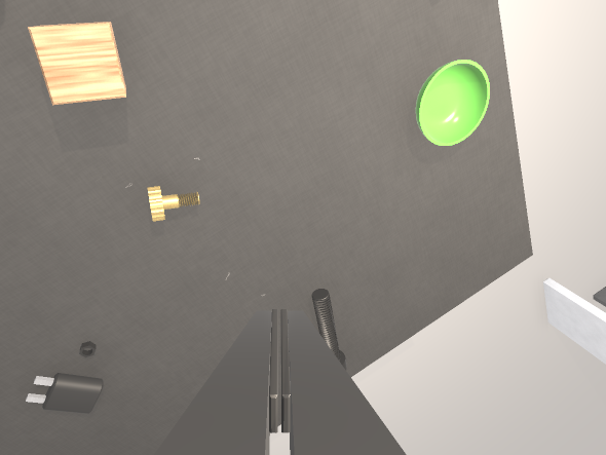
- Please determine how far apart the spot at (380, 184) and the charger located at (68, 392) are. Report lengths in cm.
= 37.2
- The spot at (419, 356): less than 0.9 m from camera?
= nope
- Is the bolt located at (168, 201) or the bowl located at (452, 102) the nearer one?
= bolt
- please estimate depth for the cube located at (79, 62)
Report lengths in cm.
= 25.7
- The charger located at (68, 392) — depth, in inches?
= 15.4
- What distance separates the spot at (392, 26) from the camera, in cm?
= 36.9
